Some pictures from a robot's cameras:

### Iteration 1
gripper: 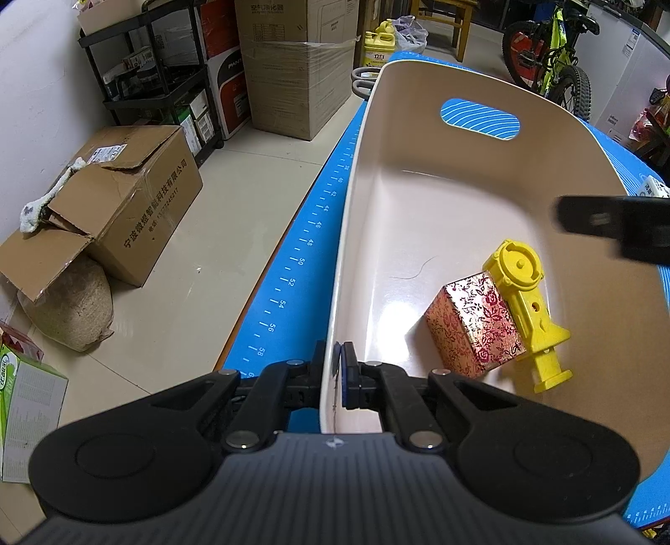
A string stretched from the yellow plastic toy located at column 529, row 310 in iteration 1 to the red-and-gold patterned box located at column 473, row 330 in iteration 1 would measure 64 mm.
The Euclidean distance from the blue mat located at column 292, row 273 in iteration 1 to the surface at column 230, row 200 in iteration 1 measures 733 mm.

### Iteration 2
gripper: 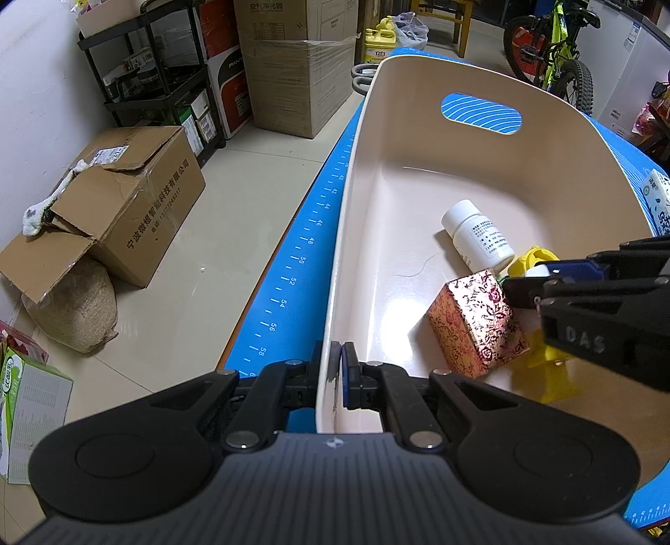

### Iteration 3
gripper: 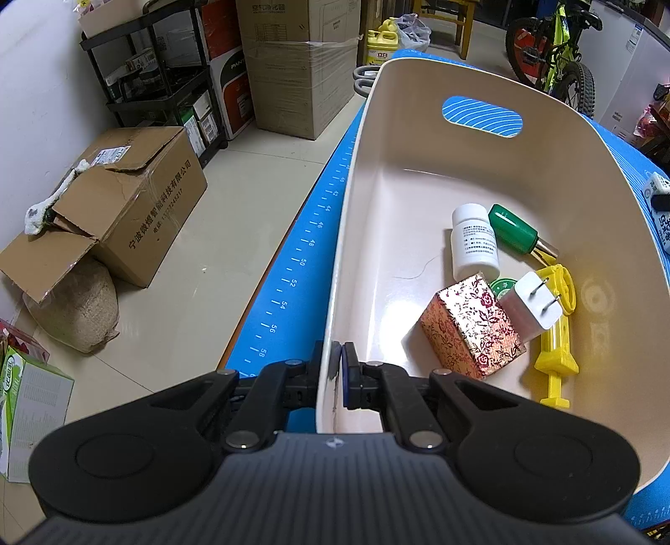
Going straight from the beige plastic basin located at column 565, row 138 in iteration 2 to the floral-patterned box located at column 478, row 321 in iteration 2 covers 210 mm.
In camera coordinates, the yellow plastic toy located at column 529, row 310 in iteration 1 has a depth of 193 mm.
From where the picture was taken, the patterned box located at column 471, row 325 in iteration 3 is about 169 mm away.
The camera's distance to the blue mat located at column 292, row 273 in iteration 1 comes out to 241 mm.
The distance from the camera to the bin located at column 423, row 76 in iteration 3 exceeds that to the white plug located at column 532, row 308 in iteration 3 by 60 mm.
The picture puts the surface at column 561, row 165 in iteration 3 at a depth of 233 mm.
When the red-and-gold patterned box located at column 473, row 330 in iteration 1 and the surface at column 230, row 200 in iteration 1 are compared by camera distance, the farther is the surface at column 230, row 200 in iteration 1.
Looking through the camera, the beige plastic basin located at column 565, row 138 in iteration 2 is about 216 mm away.
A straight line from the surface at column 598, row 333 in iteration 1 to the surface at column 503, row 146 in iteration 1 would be 197 mm long.
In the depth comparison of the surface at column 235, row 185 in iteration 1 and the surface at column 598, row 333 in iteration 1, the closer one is the surface at column 598, row 333 in iteration 1.
